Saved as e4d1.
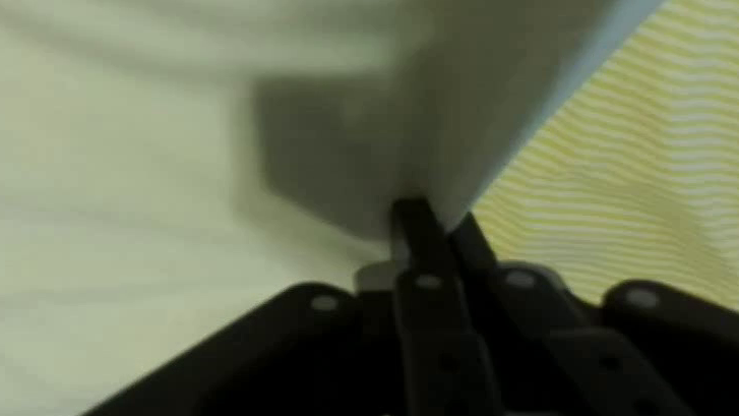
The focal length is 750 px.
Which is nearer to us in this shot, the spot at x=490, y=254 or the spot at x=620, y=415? spot at x=620, y=415
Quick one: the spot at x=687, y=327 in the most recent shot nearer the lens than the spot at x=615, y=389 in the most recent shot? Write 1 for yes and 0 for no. 0
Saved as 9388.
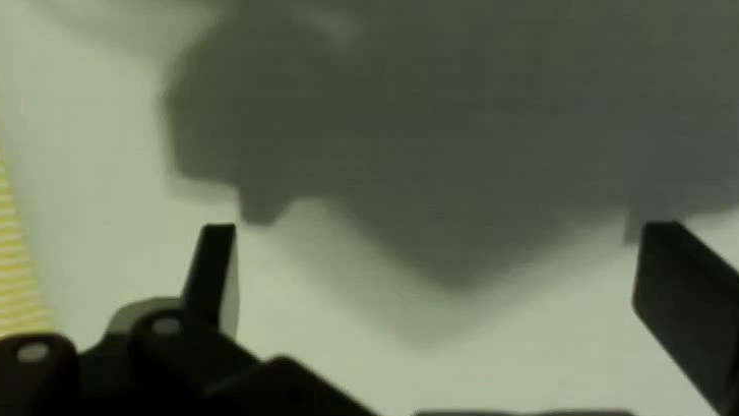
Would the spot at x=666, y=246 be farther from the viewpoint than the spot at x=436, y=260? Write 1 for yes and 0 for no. 0
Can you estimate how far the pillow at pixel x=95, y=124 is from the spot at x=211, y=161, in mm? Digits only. 26
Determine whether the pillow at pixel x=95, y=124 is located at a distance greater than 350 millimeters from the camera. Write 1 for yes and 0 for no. 0
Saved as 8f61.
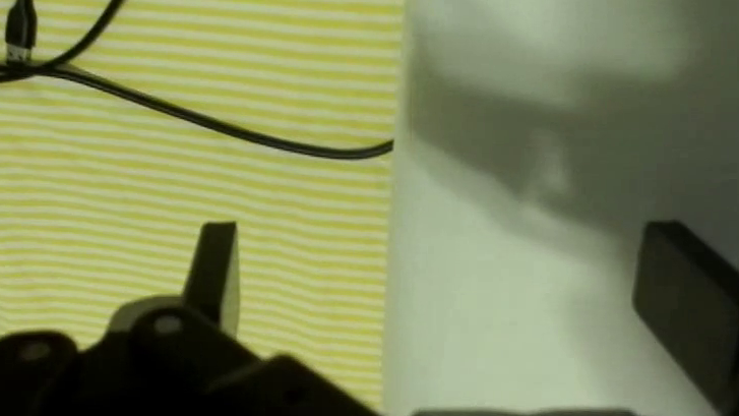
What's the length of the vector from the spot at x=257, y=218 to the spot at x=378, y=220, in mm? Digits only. 65
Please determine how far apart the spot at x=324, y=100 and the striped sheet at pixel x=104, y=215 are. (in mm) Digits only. 150
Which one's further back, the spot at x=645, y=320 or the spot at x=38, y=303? spot at x=38, y=303
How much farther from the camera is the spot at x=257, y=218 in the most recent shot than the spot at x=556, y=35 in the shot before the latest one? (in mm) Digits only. 236
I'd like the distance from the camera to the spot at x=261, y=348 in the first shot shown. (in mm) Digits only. 108
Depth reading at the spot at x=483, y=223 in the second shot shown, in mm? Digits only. 180
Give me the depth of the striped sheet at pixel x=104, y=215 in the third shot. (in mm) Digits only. 408
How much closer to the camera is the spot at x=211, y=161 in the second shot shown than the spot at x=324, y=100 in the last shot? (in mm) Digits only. 191
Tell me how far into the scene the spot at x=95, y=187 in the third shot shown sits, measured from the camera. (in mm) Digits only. 402
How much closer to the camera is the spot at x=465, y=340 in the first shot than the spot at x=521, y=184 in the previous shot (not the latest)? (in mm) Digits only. 69
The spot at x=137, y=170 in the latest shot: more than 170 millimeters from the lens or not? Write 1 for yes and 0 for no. 1
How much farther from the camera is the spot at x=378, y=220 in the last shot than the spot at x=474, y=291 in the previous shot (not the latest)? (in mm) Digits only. 180
